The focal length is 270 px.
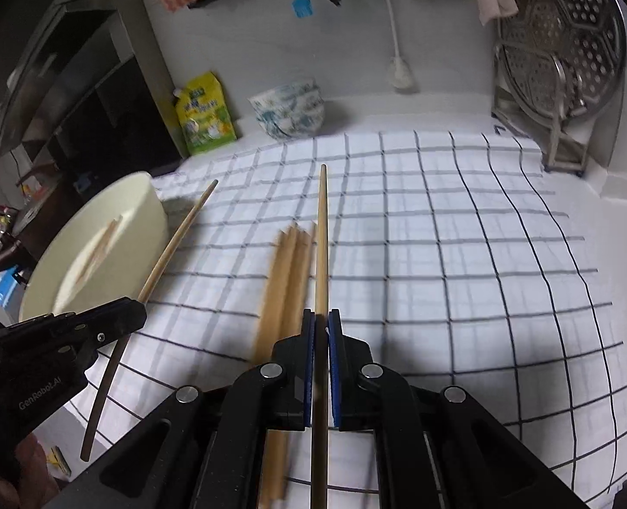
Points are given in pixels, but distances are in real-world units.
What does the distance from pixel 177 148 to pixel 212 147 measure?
0.085m

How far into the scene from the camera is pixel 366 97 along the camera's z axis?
43.7cm

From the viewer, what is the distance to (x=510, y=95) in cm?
33.6

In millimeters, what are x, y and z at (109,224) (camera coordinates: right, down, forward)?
(-362, -55, 368)

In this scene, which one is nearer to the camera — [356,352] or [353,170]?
[356,352]

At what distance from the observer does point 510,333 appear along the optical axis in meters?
0.143

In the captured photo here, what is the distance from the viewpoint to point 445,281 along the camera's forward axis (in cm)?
18.8

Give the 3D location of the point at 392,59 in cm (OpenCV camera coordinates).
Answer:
(14.1, -35.4, 37.0)

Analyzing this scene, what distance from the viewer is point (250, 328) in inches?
7.91

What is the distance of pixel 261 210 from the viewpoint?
0.308 metres

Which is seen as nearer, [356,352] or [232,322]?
[356,352]

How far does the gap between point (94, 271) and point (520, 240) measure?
1.278 feet

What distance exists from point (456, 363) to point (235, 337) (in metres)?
0.164

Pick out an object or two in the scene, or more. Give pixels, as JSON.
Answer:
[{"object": "dark cabinet", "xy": [84, 110]}]

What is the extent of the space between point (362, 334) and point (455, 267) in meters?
0.095

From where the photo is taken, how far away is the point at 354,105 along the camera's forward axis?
45.1 cm

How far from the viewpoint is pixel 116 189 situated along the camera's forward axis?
34.9cm

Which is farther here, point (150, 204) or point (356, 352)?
point (150, 204)
